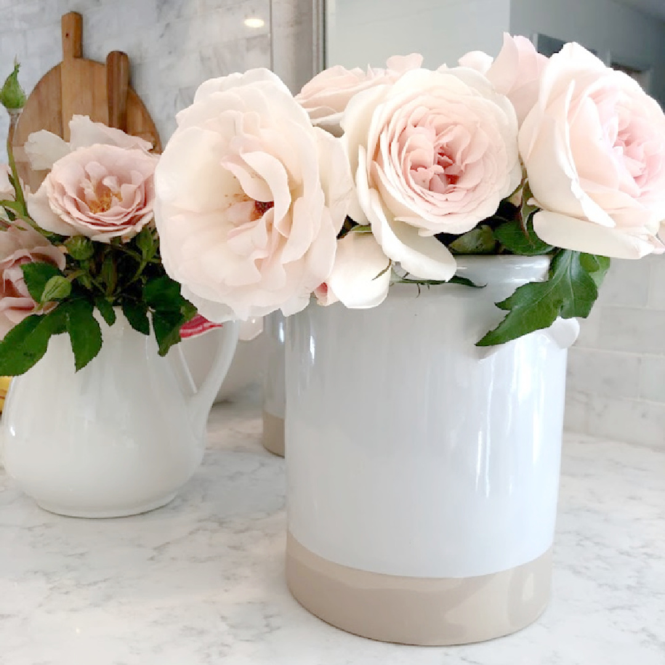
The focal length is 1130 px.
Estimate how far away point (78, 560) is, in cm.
64.4
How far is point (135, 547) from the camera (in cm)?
66.2
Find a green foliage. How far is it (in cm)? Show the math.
Location: (550, 297)
Endpoints: (477, 345), (608, 258)
Size in the image = sqrt((608 - 477)^2 + (345 - 258)^2) = 157 px
True size: about 7.1 cm
Distance from the camera = focal length * true size / size in the image = 1130 * 7.1 / 157 = 51.1 cm
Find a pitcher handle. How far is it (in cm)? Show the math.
Location: (213, 375)
Endpoints: (194, 425), (234, 321)
Size in the image = sqrt((234 - 194)^2 + (425 - 321)^2) = 111 px
True size: about 7.2 cm
Distance from the camera = focal length * true size / size in the image = 1130 * 7.2 / 111 = 73.3 cm
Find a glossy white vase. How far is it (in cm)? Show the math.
Location: (424, 462)
Endpoints: (408, 642), (459, 262)
Size in the image = sqrt((459 - 408)^2 + (642 - 262)^2) = 383 px
True size: about 18.5 cm
Distance from the camera = focal length * true size / size in the image = 1130 * 18.5 / 383 = 54.6 cm
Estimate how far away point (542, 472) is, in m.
0.56
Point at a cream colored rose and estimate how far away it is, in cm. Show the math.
Location: (249, 199)
Endpoints: (249, 316), (250, 71)
Size in the image = sqrt((250 - 249)^2 + (316 - 71)^2) = 245 px
True size: about 10.6 cm
Distance from the camera = focal length * true size / size in the image = 1130 * 10.6 / 245 = 48.9 cm
